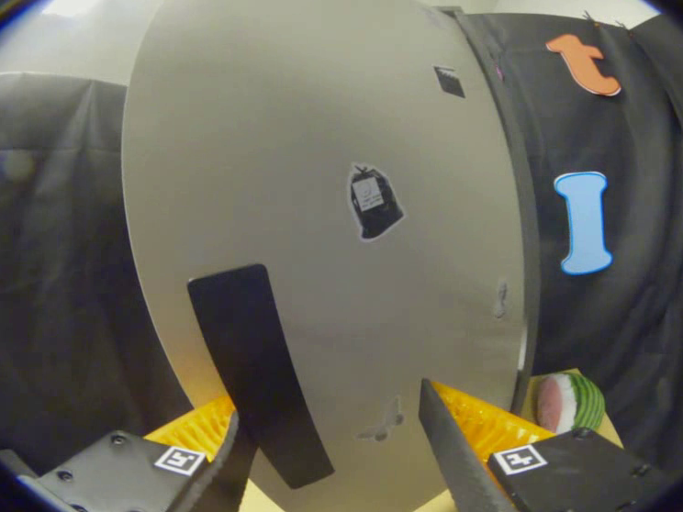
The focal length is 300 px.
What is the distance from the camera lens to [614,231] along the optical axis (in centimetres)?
55.4

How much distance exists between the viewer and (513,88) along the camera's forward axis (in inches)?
23.54

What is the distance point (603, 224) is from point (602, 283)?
0.20 metres

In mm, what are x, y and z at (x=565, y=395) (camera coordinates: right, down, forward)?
(509, 362, 470)

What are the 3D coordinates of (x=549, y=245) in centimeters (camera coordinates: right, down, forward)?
(56.1, -4.0, 67.6)

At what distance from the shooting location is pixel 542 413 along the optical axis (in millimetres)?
506

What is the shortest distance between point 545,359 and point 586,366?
0.16 m

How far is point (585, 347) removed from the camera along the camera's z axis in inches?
26.07

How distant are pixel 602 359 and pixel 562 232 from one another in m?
0.51

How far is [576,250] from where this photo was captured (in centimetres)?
63.5

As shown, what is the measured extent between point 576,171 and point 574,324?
50.8cm

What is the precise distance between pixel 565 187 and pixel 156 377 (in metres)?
1.30

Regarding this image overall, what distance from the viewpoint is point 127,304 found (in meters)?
0.67

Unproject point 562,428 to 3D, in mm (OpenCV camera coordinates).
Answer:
(457, 411, 393)

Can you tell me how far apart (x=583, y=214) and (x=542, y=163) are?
19.0 centimetres

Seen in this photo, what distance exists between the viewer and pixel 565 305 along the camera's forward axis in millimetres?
683

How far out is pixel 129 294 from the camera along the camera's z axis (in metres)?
0.69

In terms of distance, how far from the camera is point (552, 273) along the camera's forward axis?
689mm
